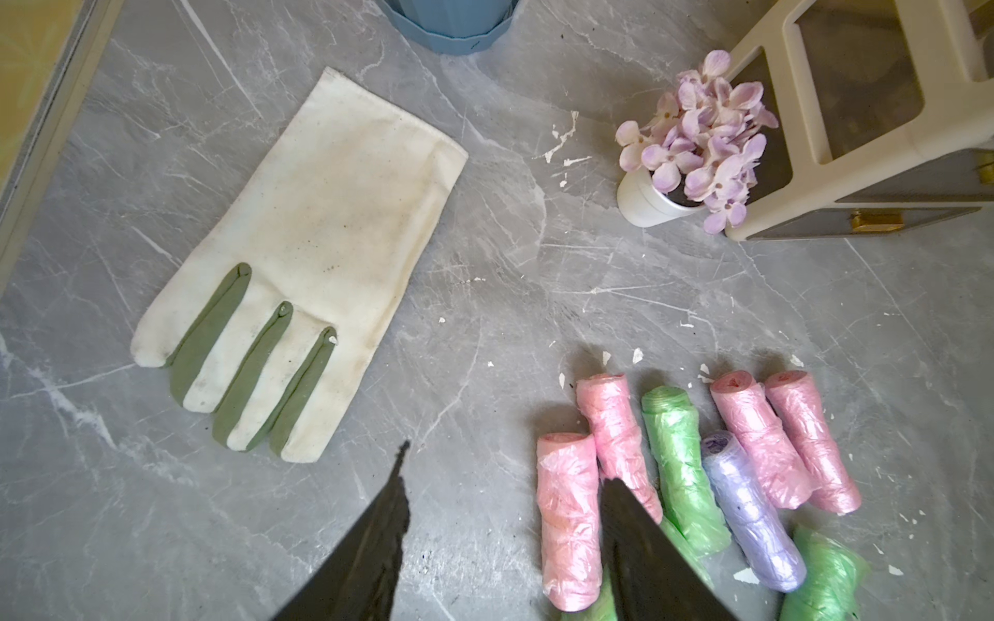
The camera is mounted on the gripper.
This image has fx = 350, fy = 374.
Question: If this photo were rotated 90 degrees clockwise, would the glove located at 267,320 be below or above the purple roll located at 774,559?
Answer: Above.

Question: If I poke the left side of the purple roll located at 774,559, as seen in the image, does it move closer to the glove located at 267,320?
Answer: No.

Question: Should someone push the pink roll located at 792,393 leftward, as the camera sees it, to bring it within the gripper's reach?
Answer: Yes.

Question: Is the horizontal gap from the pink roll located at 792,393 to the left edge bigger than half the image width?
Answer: Yes.

